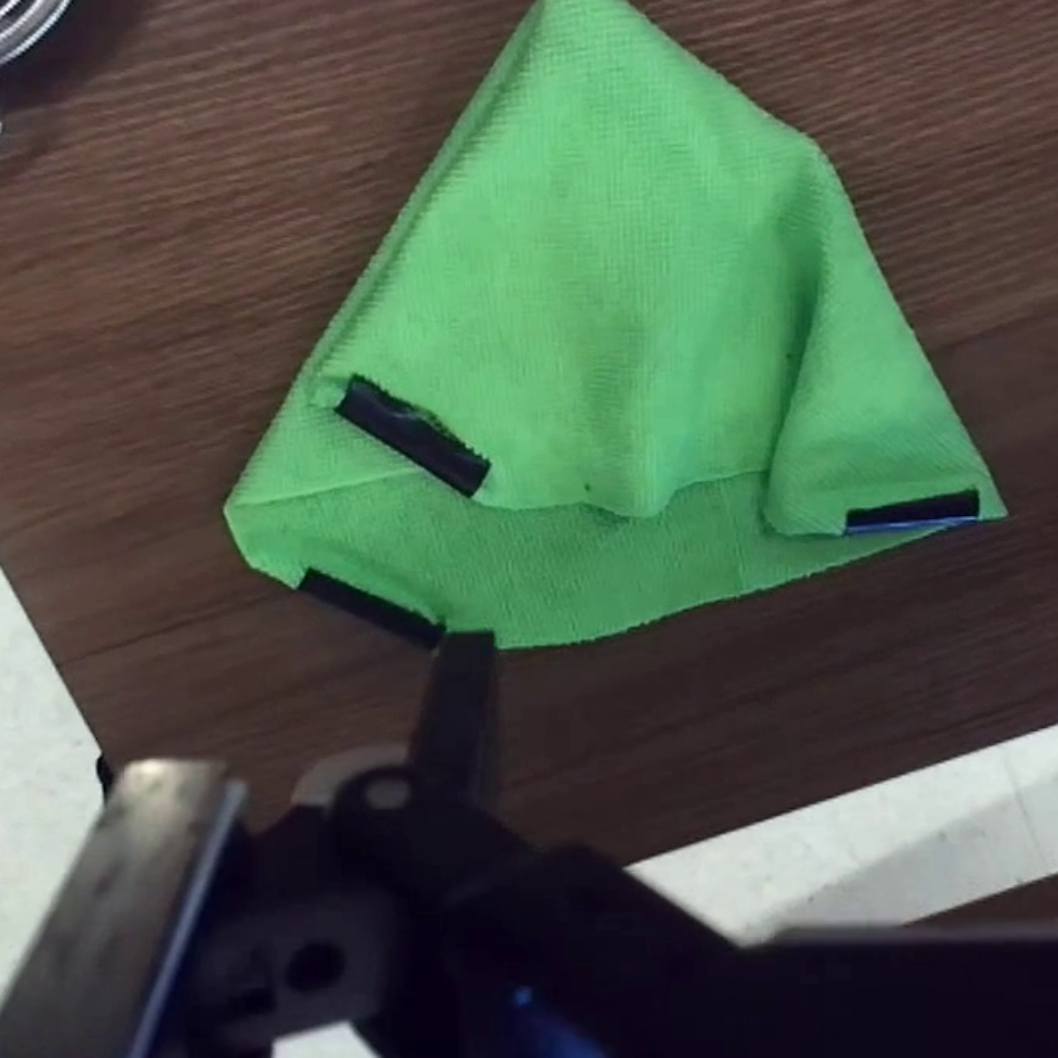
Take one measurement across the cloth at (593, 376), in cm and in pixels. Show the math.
Physical span ≈ 17.5 cm
Edges: (382, 243), (872, 552)
Apparent span = √((872 − 382)² + (552 − 243)²) = 579 px
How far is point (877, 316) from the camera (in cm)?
32.5
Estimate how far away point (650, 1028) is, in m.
0.078
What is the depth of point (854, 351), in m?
0.326
